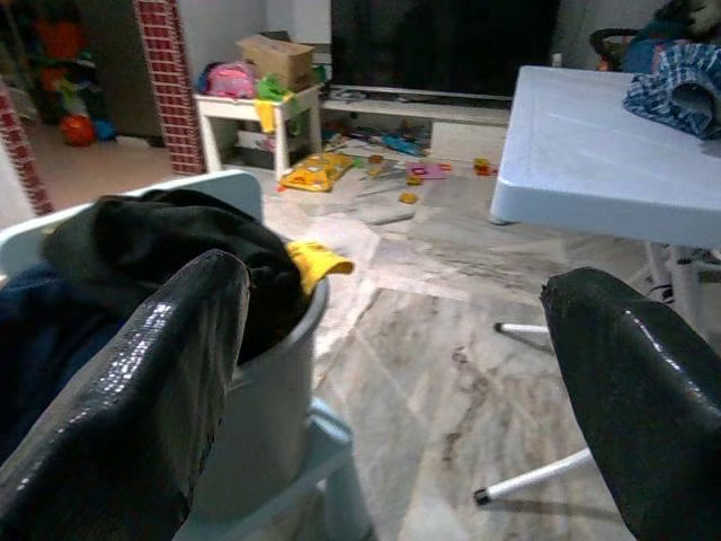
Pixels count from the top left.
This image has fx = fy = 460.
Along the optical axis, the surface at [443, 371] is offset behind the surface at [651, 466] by 109 centimeters.
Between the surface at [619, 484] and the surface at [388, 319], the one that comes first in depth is the surface at [619, 484].
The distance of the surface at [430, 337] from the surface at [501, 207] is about 83 centimeters.
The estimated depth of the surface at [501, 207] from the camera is 47 centimeters.
